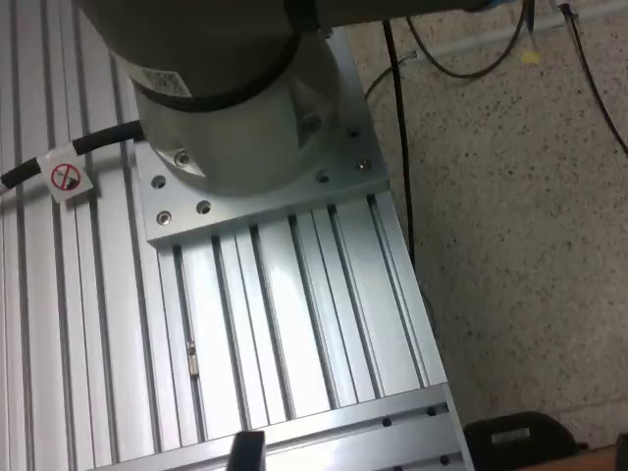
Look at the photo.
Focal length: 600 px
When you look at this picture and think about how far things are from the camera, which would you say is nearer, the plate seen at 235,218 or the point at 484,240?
plate seen at 235,218
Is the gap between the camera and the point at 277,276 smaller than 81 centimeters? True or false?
True.
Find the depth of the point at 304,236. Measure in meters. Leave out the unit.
0.428
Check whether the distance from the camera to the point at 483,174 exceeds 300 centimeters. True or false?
False.
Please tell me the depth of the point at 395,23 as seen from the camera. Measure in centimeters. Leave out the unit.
137.6
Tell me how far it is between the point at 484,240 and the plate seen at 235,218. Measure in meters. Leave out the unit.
0.848
